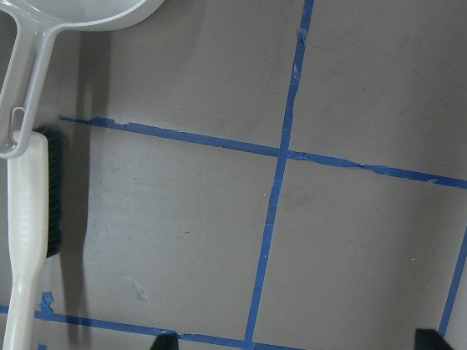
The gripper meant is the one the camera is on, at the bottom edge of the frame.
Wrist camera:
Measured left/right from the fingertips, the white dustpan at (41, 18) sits 0.228 metres to the left.
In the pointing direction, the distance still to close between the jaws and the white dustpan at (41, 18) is 0.236 metres.
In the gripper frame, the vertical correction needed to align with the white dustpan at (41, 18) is 0.208 metres up.
